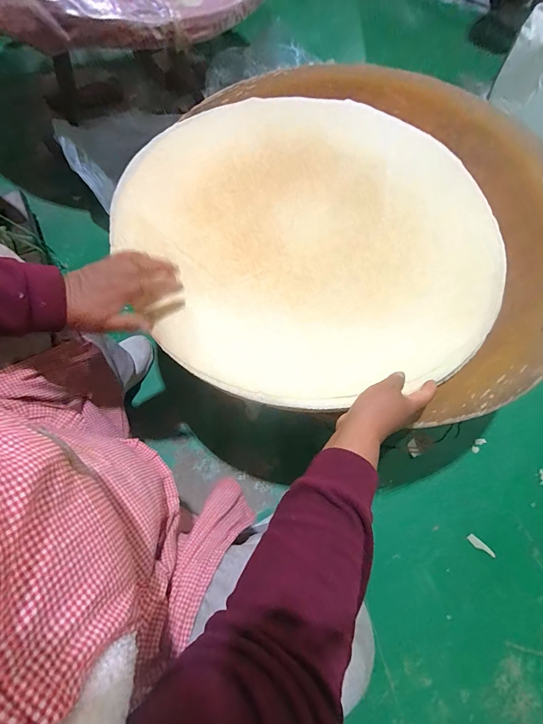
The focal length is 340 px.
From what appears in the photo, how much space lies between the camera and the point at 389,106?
2.234 ft

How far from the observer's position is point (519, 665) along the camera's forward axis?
660mm

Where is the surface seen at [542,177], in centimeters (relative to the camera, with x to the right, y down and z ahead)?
(50.6, -34.6, 64.0)

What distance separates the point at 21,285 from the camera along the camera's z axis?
1.236ft

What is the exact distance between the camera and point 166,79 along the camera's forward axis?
3.683ft

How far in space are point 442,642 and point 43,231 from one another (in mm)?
1380

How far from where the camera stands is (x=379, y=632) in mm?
659

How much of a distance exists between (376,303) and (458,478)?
51.9 cm

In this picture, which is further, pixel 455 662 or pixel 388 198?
pixel 455 662

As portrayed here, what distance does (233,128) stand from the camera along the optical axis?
2.054 feet

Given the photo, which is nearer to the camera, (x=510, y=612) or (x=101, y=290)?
(x=101, y=290)

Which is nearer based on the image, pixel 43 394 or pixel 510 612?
pixel 43 394

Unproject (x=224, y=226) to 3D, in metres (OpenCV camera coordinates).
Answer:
(-0.075, -0.215, 0.542)

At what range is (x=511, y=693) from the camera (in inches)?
25.41

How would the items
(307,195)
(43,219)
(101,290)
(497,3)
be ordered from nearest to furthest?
(101,290) → (307,195) → (43,219) → (497,3)

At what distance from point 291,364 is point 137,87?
1233mm

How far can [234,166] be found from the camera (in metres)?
0.584

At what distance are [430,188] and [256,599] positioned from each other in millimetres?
646

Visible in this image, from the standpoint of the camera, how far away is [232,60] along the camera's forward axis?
3.353ft

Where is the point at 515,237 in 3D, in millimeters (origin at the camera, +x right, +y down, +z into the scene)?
(419, -213, 587)

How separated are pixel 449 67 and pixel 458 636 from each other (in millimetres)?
1710

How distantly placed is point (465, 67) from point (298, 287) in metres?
1.315

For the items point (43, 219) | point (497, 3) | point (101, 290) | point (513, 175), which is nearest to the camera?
point (101, 290)
